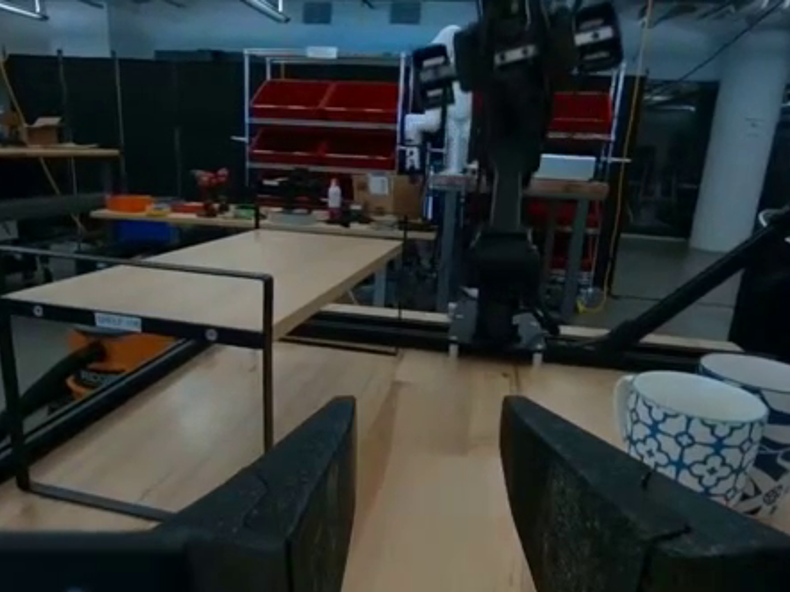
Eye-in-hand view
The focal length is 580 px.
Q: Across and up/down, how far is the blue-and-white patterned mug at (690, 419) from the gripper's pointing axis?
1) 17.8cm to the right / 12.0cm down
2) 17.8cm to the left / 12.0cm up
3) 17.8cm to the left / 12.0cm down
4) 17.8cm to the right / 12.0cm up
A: 1)
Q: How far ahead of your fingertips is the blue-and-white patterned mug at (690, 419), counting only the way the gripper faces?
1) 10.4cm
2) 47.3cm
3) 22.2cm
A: 3)
